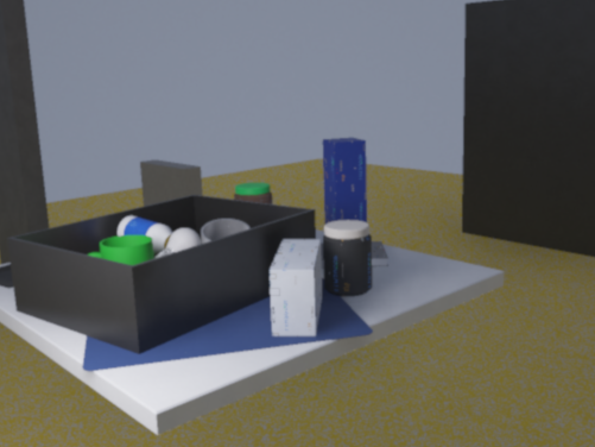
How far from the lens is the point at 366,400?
7.118ft

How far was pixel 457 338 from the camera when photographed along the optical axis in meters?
2.619

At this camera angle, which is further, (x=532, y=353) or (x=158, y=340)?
(x=532, y=353)

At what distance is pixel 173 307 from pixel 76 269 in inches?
5.86

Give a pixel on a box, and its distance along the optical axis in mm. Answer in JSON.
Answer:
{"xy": [345, 180], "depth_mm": 1360}

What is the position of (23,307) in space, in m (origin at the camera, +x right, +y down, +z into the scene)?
(-0.430, 0.131, 1.072)

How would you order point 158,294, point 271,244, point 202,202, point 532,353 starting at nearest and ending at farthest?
point 158,294, point 271,244, point 202,202, point 532,353

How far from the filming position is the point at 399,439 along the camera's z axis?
194.2 cm

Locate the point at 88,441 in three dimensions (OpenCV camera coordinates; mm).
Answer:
(-602, 627, 1981)

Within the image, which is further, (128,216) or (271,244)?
(128,216)

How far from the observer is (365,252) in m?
1.089

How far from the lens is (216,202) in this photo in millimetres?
1323

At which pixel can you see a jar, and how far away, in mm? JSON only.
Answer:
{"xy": [347, 258], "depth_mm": 1081}

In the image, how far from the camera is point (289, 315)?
37.17 inches

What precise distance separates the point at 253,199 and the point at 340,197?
190 mm

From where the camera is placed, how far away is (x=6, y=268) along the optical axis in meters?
1.305

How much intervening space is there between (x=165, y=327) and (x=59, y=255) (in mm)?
191

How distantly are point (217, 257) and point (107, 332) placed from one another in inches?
7.35

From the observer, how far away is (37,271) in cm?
102.5
